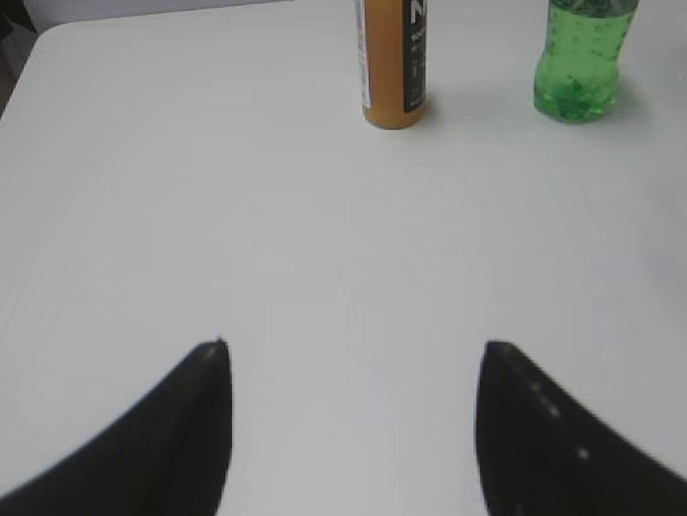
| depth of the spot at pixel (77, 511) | 6.9 centimeters |
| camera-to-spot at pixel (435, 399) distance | 33.7 centimeters |
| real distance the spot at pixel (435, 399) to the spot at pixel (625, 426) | 9.1 centimeters |
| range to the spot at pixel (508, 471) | 10.3 centimeters |
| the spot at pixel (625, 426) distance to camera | 32.4 centimeters |
